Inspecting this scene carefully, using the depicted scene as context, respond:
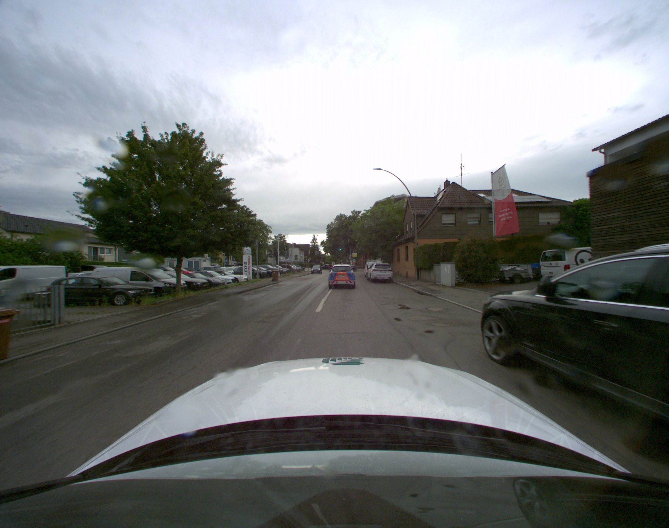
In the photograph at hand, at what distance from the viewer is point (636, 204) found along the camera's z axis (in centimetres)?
577

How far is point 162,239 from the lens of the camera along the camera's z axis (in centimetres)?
1145

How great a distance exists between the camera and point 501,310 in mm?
3722

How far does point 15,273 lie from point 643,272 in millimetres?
23081

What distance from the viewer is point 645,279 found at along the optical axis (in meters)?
2.11

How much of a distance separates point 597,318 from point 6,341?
887cm

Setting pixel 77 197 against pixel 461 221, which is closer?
pixel 77 197

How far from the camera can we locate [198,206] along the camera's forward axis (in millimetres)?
11593

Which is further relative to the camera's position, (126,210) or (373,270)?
(373,270)

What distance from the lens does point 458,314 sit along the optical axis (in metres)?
7.61

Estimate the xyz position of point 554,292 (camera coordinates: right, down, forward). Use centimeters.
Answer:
(262, 36, 305)

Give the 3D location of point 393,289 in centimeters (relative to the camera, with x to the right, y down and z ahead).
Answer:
(326, 160, 1500)

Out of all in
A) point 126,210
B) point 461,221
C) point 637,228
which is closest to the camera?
point 637,228

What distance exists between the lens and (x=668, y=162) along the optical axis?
522cm

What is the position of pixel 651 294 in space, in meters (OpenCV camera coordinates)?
(2.53, 0.26, 2.03)

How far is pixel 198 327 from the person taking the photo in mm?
6531

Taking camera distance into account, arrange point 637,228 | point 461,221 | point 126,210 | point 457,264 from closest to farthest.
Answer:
1. point 637,228
2. point 126,210
3. point 457,264
4. point 461,221

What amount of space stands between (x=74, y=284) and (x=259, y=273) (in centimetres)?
1942

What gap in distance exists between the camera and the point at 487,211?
73.6 feet

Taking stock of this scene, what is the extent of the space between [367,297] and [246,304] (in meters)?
5.24

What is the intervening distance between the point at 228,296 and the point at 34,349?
8.22m

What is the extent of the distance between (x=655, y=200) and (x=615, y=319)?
5.79 metres
